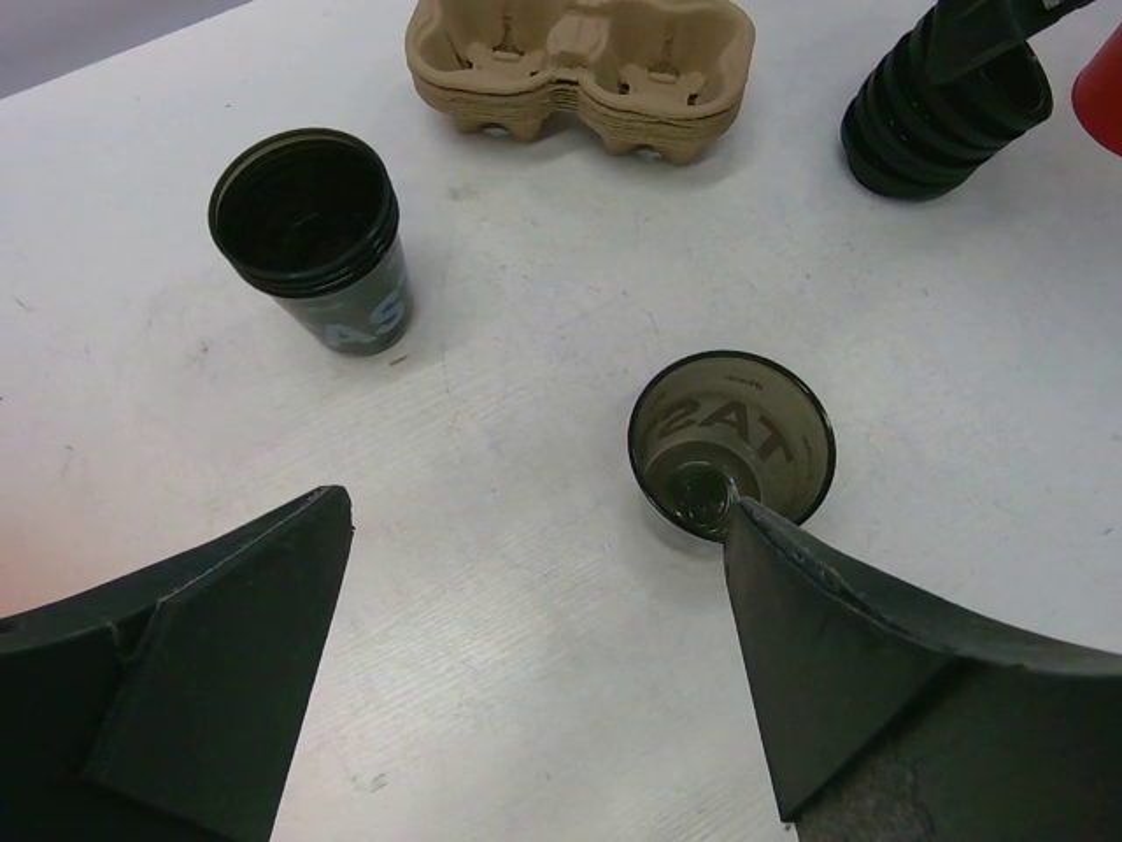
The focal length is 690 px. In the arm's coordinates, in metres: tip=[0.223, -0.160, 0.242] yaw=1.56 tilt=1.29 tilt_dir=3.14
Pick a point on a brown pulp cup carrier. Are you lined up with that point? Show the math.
Brown pulp cup carrier: at (588, 71)
Spot straight below the gripper: (562, 634)
Offset right in the picture: about 0.014 m
Offset up in the picture: about 0.325 m
Picture right, in the arm's axes = (cos(yaw), sin(yaw)) = (cos(1.56), sin(1.56)) = (0.011, 1.000)
Picture up, in the arm's axes = (-sin(yaw), cos(yaw)) = (-1.000, 0.011)
Move = offset right * picture right + offset up * picture up = 0.014 * (0.011, 1.000) + 0.325 * (-1.000, 0.011) = (-0.325, 0.018) m
Target = tip + move = (0.223, -0.160) + (-0.325, 0.018) = (-0.102, -0.142) m
Length of the move = sqrt((-0.325)^2 + 0.018^2) = 0.325 m
Lined up (within 0.02 m)? 0.325 >= 0.02, so no
